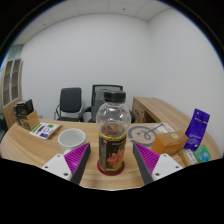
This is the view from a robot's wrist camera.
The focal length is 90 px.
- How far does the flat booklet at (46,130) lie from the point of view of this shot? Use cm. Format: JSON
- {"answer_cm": 36.3}
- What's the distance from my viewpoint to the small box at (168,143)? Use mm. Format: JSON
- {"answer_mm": 232}
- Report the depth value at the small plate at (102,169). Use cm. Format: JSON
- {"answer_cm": 21.4}
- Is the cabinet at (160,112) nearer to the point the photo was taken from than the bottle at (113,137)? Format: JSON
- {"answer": false}
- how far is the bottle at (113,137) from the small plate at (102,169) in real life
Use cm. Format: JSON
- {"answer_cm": 13.8}
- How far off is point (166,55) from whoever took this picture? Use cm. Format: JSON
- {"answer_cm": 91.4}
